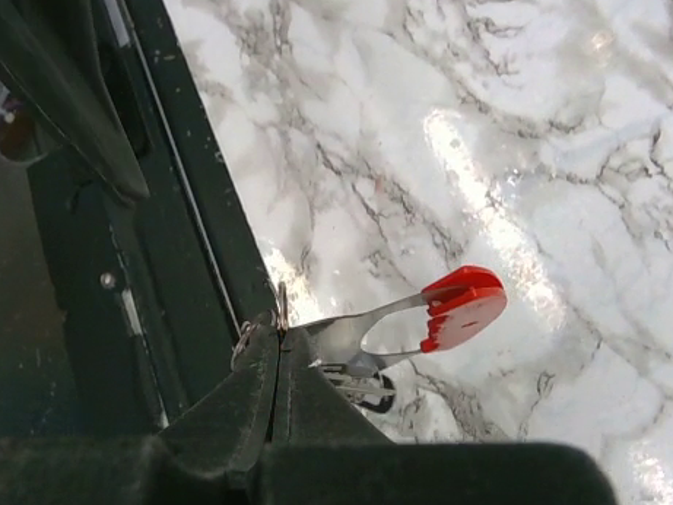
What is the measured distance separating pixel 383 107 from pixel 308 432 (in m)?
0.335

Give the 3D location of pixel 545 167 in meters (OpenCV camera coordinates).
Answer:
(0.124, -0.051, 0.347)

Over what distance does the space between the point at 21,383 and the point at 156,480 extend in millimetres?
442

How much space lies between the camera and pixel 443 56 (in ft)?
1.271

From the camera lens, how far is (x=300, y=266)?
375mm

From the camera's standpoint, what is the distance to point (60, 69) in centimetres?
9.5

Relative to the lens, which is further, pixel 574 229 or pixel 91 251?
pixel 91 251

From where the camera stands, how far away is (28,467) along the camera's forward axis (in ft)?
0.105

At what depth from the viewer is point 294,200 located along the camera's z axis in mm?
390

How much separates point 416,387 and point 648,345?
4.87 inches

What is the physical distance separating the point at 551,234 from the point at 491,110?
0.089 m

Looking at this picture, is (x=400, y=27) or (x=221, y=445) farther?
(x=400, y=27)

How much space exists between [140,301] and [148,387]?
0.201 feet

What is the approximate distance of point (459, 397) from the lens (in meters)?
0.324

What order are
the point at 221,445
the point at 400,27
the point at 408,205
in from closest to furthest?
the point at 221,445
the point at 408,205
the point at 400,27

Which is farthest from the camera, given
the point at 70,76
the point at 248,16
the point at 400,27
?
the point at 248,16

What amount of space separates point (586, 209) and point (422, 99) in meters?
0.125

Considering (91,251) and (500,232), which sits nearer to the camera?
(500,232)

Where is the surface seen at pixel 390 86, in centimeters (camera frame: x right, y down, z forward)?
(3.6, -11.2, 39.3)

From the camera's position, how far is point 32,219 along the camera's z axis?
0.453 metres

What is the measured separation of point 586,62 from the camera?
358 mm

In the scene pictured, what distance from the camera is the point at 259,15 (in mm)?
443

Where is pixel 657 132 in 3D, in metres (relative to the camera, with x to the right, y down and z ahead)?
(0.182, -0.068, 0.334)
